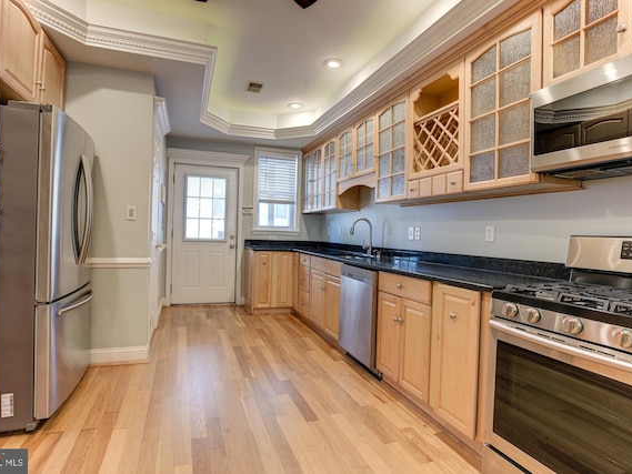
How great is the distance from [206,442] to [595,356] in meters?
1.80

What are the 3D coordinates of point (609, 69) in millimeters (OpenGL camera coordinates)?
(1217, 697, -1516)

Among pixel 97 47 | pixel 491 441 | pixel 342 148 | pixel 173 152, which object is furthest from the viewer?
pixel 173 152

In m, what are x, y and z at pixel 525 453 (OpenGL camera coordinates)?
(0.86, -0.89, -1.49)

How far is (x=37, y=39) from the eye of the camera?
2.22 meters

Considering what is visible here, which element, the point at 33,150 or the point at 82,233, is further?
the point at 82,233

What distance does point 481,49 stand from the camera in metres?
2.24

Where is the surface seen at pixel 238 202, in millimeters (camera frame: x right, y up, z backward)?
(-1152, 508, -5248)

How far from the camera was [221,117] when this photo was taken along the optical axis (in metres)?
4.62

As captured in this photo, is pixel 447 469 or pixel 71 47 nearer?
pixel 447 469

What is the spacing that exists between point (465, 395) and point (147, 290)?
2488 mm

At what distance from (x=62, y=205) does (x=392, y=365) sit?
2336 mm

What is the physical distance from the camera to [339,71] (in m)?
3.58

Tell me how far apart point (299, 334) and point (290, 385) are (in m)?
1.29

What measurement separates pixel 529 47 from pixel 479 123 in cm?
45

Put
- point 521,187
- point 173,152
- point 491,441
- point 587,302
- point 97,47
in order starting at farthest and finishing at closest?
point 173,152
point 97,47
point 521,187
point 491,441
point 587,302

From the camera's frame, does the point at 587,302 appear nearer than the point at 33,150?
Yes

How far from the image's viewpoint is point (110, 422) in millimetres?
2041

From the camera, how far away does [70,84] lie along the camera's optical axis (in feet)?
8.98

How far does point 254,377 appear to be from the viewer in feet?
8.88

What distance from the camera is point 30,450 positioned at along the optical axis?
5.77ft

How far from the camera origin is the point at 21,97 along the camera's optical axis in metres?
2.07

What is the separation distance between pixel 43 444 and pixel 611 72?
317cm
